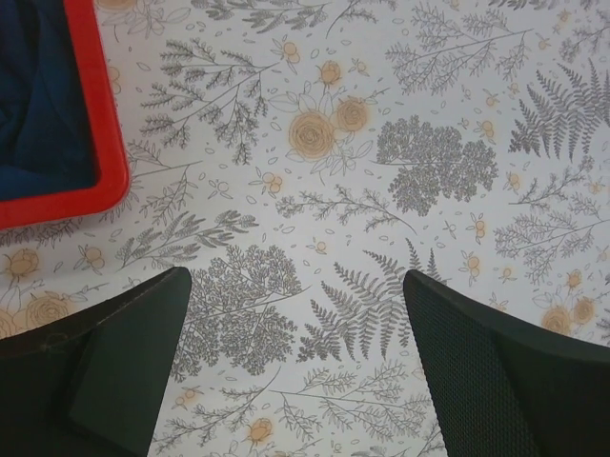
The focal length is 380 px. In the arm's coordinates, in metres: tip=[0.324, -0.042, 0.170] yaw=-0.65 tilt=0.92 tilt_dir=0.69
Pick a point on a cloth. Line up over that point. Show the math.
Cloth: pixel (45, 143)
Where the gripper would land: (240, 255)
Error right in the image ~ -0.130 m
Error up in the image ~ 0.075 m
Image right, in the arm's axes = (cos(yaw), sin(yaw)) = (cos(-0.65), sin(-0.65)) = (0.796, -0.605)
Image up, in the arm's axes = (-sin(yaw), cos(yaw)) = (0.605, 0.796)
Move = error right * image right + error up * image up = -0.130 * (0.796, -0.605) + 0.075 * (0.605, 0.796) = (-0.058, 0.138) m
New position = tip + move = (0.324, -0.042) + (-0.058, 0.138) = (0.266, 0.096) m
Distance to move = sqrt((-0.058)**2 + 0.138**2) = 0.150 m
Lined up already (within 0.02 m)? 0.150 >= 0.02, so no
